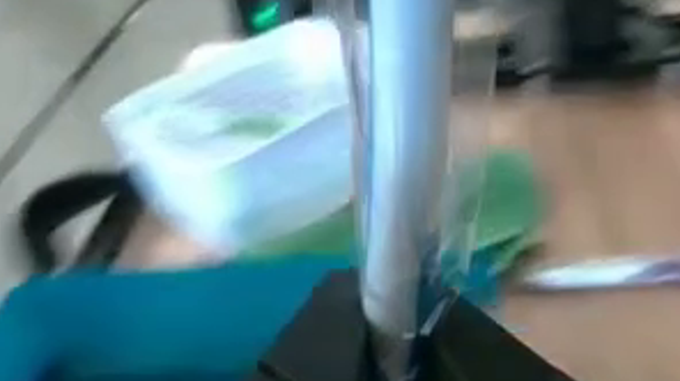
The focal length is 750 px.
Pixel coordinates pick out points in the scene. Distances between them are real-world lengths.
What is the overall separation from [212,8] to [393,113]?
407.1cm

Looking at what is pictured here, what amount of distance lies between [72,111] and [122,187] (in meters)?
2.76

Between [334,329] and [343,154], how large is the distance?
41.6 cm

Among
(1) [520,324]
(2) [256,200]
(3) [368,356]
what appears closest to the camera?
(3) [368,356]

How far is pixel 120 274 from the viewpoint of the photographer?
391 mm

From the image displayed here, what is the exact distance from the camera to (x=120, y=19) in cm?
402.2

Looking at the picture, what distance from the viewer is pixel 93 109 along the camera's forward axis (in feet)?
10.23

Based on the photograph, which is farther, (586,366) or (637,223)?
(637,223)

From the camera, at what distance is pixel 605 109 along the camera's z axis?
1.926 ft

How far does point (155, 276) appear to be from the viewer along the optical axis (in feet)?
1.28

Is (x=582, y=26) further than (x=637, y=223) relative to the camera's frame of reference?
Yes

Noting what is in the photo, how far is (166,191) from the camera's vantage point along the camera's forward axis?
0.52 meters

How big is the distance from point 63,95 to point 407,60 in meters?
3.48

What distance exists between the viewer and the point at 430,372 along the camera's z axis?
82 mm

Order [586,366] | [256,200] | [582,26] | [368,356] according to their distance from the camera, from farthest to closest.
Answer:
[582,26], [256,200], [586,366], [368,356]

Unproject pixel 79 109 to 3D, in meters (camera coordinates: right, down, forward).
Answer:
(-1.113, -0.347, 3.141)

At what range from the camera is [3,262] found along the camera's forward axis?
7.300 ft

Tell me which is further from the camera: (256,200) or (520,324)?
(256,200)

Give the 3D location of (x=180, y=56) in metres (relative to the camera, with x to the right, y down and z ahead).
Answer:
(-0.744, -0.624, 3.444)

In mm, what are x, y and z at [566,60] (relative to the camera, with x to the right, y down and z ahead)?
(187, -107, 621)

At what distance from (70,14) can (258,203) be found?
164.73 inches

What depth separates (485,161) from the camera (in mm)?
515

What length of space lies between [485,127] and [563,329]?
0.22m
